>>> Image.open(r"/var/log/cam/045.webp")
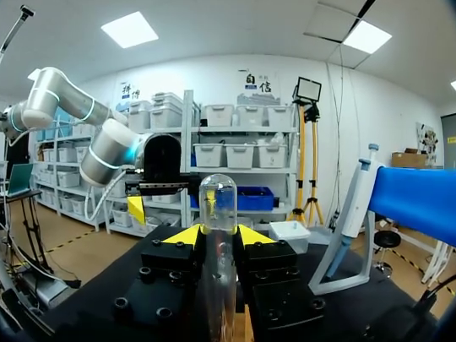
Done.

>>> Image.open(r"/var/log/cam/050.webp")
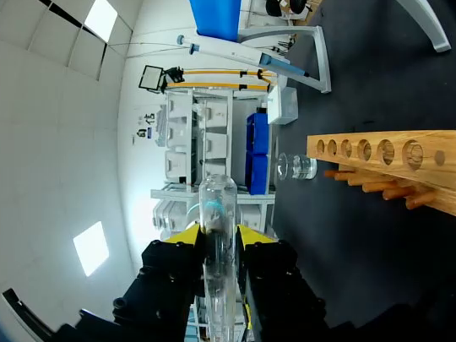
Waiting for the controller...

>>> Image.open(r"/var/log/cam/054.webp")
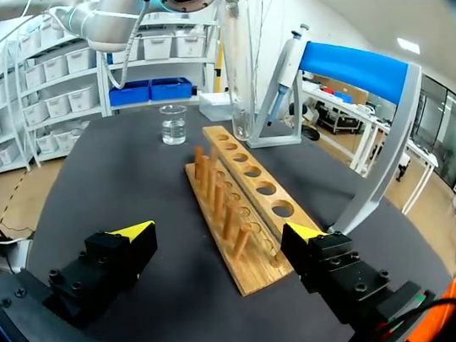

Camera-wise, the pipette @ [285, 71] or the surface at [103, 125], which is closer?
The pipette @ [285, 71]
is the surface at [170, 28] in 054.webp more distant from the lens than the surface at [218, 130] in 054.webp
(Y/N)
Y
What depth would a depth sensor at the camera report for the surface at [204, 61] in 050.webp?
2.143 m
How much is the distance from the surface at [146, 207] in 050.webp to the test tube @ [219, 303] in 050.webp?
2.703 m
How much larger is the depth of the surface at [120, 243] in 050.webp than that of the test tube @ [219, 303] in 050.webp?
2.282 m
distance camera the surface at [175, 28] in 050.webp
2.066 m
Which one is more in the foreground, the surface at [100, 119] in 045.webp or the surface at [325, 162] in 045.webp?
The surface at [100, 119] in 045.webp
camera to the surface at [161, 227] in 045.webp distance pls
0.668 m
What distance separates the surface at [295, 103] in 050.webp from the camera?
0.483 m
